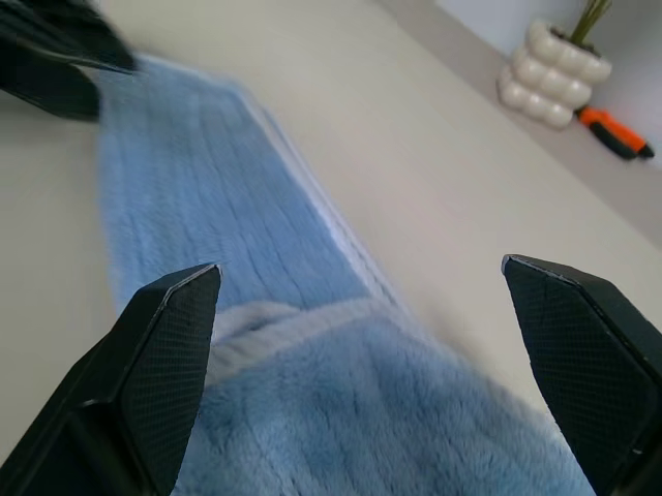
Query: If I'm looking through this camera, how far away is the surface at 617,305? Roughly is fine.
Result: around 7 centimetres
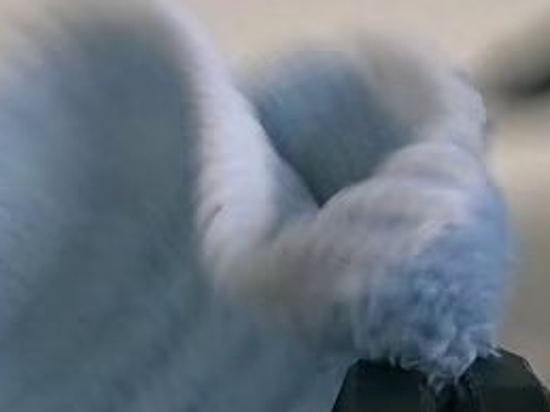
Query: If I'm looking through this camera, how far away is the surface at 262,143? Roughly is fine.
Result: around 12 centimetres
